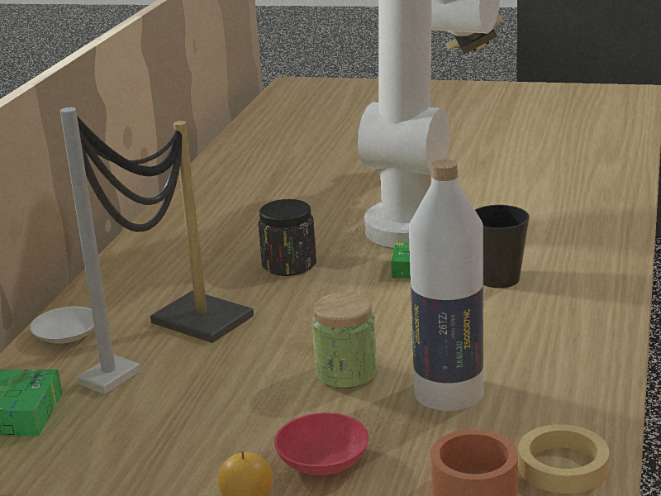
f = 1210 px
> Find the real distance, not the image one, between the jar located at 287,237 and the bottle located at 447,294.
about 0.46 metres
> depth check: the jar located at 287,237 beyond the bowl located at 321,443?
yes
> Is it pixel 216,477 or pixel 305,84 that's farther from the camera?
pixel 305,84
